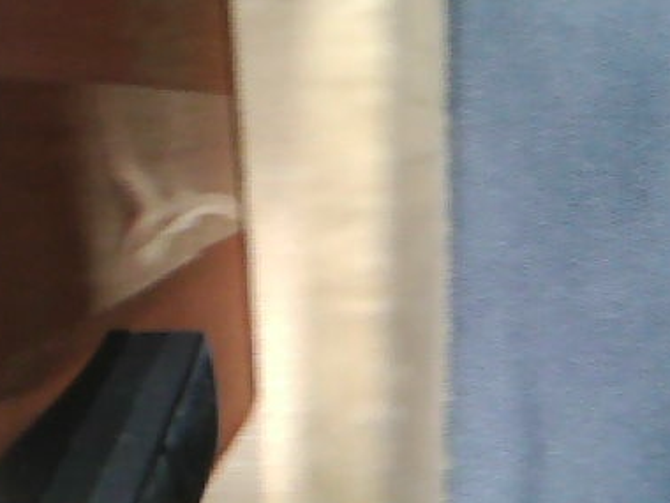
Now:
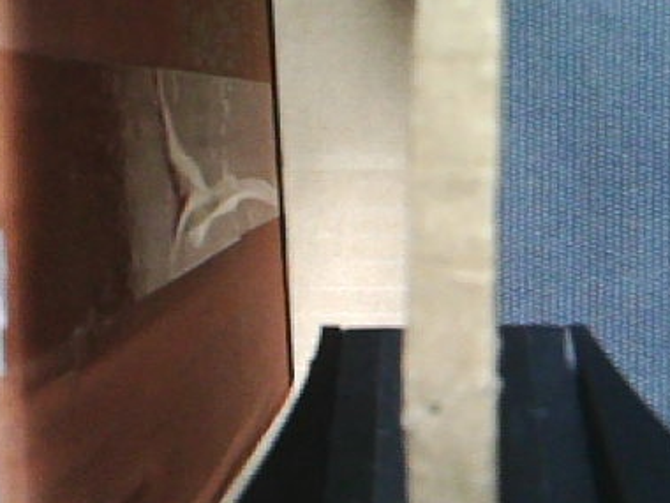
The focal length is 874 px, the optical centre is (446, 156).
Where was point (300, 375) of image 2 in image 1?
[262, 390]
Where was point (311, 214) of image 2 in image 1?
[275, 228]
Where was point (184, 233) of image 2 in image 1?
[134, 251]
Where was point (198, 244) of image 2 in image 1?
[150, 262]
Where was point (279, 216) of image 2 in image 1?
[240, 230]
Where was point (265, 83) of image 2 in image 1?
[224, 96]
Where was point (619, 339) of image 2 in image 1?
[585, 349]
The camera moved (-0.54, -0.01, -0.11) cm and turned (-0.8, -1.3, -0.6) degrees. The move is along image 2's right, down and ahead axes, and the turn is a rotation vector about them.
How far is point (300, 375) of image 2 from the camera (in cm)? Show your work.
Match in image 1: (262, 390)
Lens distortion: small
With the camera's turn undone = (262, 390) rotated by (0.8, 1.3, 0.6) degrees = (281, 374)
Disparity in x = 281 - 300 = -19 px
Pixels from centre = 281 - 446 = -165 px
Depth = (focal length · move right - pixels from centre · move ahead) / disparity = (874 · (-0.54) - (-165) · (-0.11)) / (-19) = (-471.96 - 18.15) / (-19) = -490.11 / (-19) = 25.8 cm
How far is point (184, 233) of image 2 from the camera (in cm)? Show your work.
Match in image 1: (134, 251)
Lens distortion: small
With the camera's turn undone = (134, 251) rotated by (0.8, 1.3, 0.6) degrees = (156, 235)
Disparity in x = 156 - 184 = -28 px
Pixels from centre = 156 - 446 = -290 px
Depth = (focal length · move right - pixels from centre · move ahead) / disparity = (874 · (-0.54) - (-290) · (-0.11)) / (-28) = (-471.96 - 31.9) / (-28) = -503.86 / (-28) = 18.0 cm
